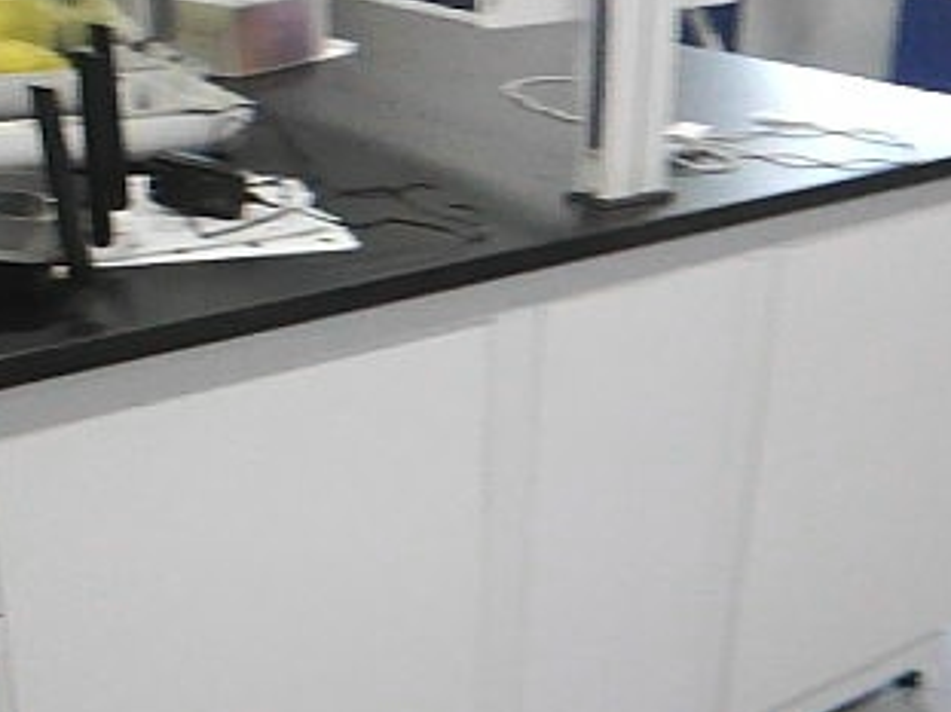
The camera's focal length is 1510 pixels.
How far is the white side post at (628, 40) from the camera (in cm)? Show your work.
True size ≈ 8.2 cm
Edges: (587, 38), (672, 43)
Apparent size = √((672 - 587)² + (43 - 38)²) = 85 px
Depth = focal length · true size / apparent size = 1510 · 8.2 / 85 = 145.7 cm
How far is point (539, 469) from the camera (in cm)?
148.1
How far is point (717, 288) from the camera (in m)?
1.53
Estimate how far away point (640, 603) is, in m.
1.67
